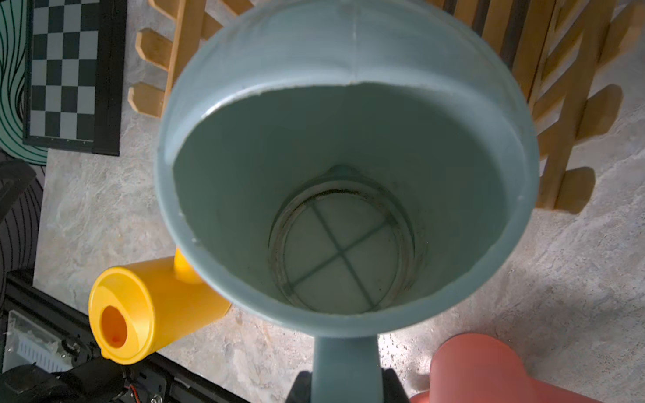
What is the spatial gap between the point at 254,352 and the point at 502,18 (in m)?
0.44

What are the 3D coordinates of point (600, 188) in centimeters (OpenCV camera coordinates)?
(25.5, -1.1, 25.4)

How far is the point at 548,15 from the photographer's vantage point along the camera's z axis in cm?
25.4

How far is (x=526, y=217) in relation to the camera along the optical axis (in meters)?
0.07

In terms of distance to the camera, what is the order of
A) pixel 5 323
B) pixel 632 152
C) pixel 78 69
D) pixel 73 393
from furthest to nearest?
pixel 5 323
pixel 78 69
pixel 73 393
pixel 632 152

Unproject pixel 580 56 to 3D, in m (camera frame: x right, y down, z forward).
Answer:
(0.138, -0.072, 0.152)

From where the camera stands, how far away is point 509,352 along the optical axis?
0.858 feet

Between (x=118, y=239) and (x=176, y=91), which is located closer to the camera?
(x=176, y=91)

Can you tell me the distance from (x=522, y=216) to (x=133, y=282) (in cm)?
32.9

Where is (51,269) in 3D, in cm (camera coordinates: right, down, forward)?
(-45.3, 10.9, 52.2)

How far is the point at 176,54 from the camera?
25.0 cm

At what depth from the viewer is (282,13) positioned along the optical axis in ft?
0.24

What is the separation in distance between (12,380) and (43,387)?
0.04 m

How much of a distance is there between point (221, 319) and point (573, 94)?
0.42 meters

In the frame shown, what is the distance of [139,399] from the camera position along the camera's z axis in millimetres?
432

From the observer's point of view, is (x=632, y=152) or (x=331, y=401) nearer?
(x=331, y=401)

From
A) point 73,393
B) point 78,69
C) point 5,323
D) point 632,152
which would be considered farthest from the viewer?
point 5,323

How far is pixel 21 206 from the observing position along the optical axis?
1.854 feet

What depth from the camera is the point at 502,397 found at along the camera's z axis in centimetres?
19.3

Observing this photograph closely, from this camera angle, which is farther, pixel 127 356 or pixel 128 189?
pixel 128 189

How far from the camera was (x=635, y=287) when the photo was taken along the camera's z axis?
245 millimetres

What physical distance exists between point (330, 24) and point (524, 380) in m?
0.28
